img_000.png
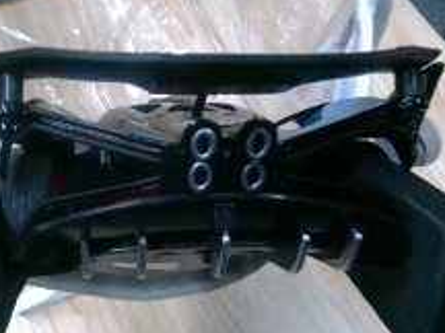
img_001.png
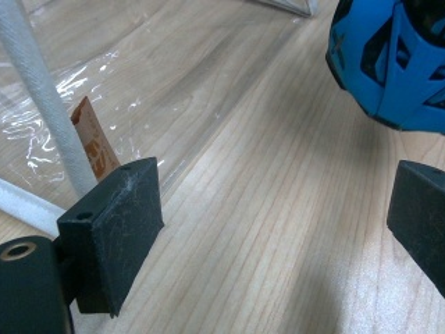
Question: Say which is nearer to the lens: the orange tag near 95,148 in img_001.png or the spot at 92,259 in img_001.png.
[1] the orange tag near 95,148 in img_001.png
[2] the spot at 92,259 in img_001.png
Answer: 2

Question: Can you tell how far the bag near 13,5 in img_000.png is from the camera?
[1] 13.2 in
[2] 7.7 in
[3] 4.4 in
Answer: 1

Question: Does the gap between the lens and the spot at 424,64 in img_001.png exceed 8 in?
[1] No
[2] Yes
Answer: 1

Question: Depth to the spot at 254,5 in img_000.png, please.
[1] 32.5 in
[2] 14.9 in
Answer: 2

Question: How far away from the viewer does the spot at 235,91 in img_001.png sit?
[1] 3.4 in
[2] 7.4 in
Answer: 2

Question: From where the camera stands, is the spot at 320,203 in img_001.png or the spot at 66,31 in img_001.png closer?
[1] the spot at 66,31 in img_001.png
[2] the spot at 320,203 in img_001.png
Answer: 2

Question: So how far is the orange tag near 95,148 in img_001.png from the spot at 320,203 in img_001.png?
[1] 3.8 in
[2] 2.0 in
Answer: 1

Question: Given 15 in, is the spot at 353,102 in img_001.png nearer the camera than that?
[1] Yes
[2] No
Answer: 1

